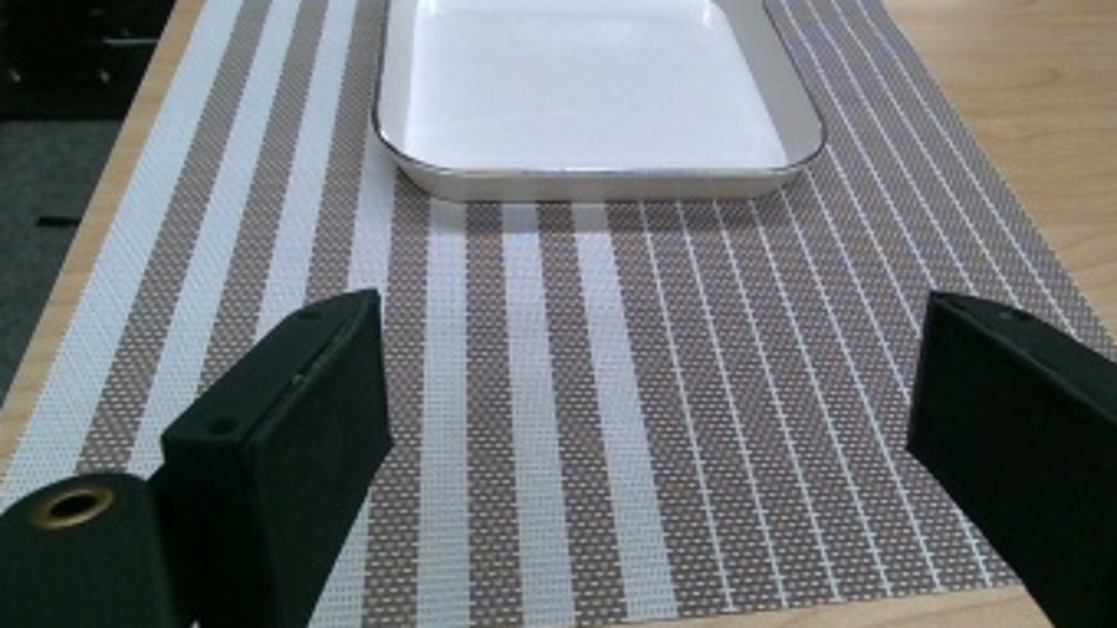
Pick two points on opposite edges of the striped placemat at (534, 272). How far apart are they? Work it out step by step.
True span ≈ 29.9 cm
Edges: (93, 272), (1066, 272)
Span in pixels = 1066 − 93 = 973 px
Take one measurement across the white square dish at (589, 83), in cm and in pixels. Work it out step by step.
True span ≈ 15.0 cm
Edges: (382, 70), (793, 70)
Span in pixels = 793 − 382 = 411 px
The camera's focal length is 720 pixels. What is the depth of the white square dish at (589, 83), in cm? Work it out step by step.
Depth = focal length × true span ÷ span in pixels = 720 × 15.0 ÷ 411 = 26.3 cm
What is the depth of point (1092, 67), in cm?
32.1
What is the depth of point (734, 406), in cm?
19.0
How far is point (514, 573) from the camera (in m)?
0.158
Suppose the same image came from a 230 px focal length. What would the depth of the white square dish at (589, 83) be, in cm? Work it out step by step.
Depth = focal length × true span ÷ span in pixels = 230 × 15.0 ÷ 411 = 8.4 cm
